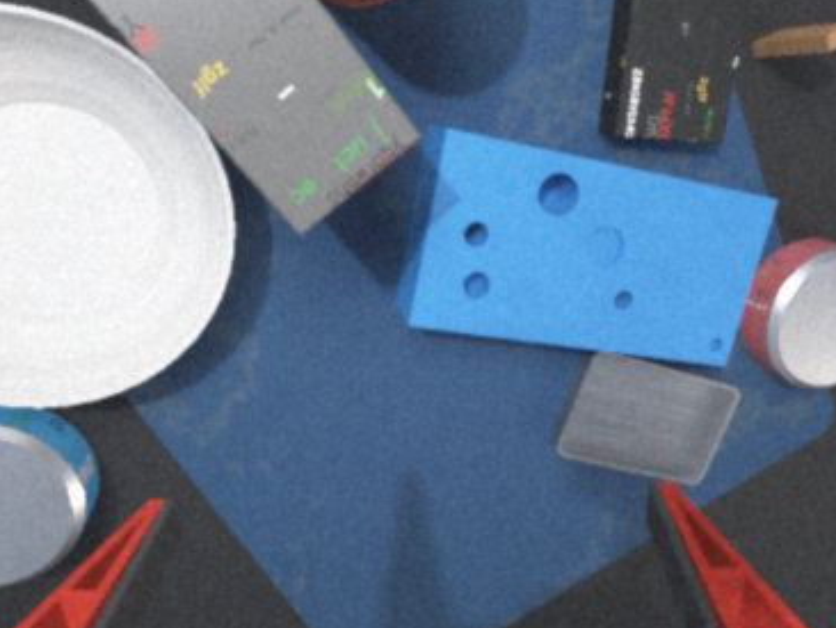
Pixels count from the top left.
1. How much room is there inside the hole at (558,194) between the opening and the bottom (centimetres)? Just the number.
3
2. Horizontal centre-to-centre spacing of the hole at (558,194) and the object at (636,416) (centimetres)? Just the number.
16
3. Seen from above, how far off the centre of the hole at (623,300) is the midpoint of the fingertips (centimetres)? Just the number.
14
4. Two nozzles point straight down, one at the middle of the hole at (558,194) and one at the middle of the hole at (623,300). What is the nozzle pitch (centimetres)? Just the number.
7
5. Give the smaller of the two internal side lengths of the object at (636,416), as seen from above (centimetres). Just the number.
6
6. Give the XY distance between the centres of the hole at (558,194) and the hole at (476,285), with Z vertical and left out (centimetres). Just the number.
6
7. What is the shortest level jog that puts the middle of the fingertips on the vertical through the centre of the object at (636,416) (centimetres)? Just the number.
21
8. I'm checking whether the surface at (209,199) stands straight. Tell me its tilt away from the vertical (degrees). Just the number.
36
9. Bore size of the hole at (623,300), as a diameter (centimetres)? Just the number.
1
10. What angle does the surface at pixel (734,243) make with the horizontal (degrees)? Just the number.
0
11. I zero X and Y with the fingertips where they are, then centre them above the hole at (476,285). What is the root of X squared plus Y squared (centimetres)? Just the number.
7
